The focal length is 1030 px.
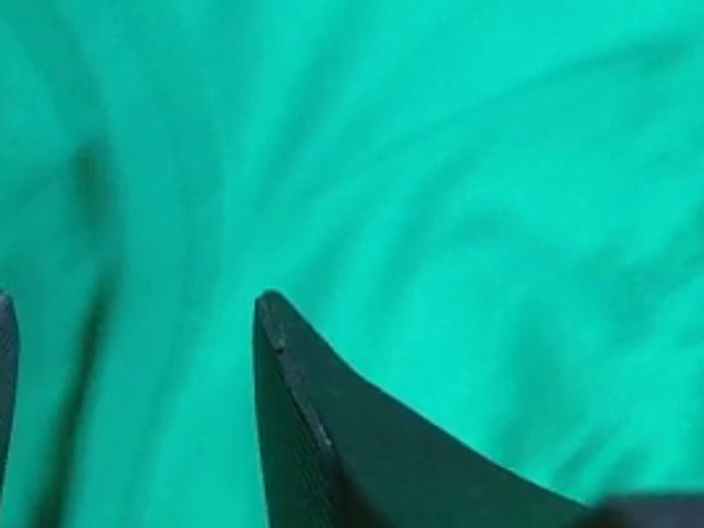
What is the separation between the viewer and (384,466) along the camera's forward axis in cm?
8.8

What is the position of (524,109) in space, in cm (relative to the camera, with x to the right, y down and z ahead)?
(4.4, -4.1, 28.1)

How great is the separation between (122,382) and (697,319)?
0.674 feet

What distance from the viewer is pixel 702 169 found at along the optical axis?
0.34m

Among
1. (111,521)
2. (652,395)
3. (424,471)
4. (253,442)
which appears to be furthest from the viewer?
(652,395)

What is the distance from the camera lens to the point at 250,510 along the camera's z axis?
0.758ft

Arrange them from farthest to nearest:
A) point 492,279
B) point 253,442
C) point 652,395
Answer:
1. point 652,395
2. point 492,279
3. point 253,442

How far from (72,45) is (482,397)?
0.479 ft

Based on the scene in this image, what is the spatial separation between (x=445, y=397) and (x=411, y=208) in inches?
1.98

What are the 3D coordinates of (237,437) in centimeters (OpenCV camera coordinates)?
(-2.5, 3.8, 22.7)

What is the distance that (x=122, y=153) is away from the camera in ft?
0.65

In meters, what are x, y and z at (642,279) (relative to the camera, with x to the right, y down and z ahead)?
(0.084, 0.004, 0.323)

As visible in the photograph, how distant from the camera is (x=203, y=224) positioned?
21.4 centimetres

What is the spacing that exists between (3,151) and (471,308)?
13.4 centimetres

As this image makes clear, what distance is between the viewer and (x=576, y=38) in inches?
11.47

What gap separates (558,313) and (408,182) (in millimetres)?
69

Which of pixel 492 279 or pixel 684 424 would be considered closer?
pixel 492 279

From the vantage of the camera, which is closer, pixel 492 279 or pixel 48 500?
pixel 48 500

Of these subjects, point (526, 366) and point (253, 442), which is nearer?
point (253, 442)

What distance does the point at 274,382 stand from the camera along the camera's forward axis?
0.11 m

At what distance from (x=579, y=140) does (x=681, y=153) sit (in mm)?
49

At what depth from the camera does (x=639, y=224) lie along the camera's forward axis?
320mm

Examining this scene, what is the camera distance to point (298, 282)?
9.23 inches
